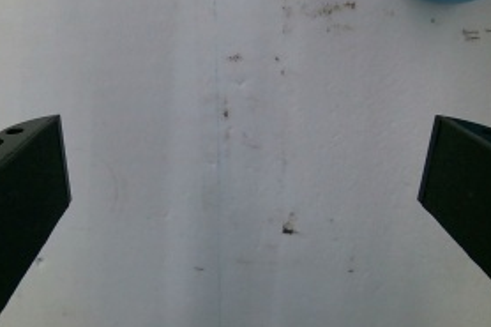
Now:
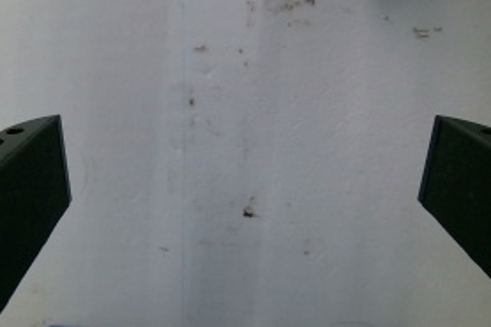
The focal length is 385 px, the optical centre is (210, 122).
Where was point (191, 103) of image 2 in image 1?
[225, 115]
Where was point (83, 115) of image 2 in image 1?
[112, 130]
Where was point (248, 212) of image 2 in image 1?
[287, 229]
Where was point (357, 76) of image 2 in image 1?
[402, 83]
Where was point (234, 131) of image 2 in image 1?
[271, 143]
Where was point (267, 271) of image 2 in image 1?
[309, 290]
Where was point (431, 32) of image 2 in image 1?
[482, 34]
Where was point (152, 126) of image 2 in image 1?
[185, 140]
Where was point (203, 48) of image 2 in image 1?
[237, 57]
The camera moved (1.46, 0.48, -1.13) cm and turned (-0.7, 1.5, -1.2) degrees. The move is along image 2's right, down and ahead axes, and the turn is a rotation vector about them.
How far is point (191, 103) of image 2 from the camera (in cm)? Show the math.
Match in image 1: (225, 115)
Lens distortion: small
With the camera's turn undone = (225, 115) rotated by (0.7, -1.5, 1.2) degrees = (215, 111)
Shift in x = 215 - 191 = 24 px
Pixels from centre = 215 - 210 = 5 px
Depth = (focal length * move right - pixels from centre * move ahead) / shift = (385 * 1.46 - 5 * (-1.13)) / 24 = (562.1 - (-5.65)) / 24 = 567.75 / 24 = 23.7 cm
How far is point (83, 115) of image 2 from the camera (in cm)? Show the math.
Match in image 1: (112, 130)
Lens distortion: small
With the camera's turn undone = (112, 130) rotated by (0.7, -1.5, 1.2) degrees = (101, 123)
Shift in x = 101 - 83 = 18 px
Pixels from centre = 101 - 210 = -109 px
Depth = (focal length * move right - pixels from centre * move ahead) / shift = (385 * 1.46 - (-109) * (-1.13)) / 18 = (562.1 - 123.17) / 18 = 438.93 / 18 = 24.4 cm
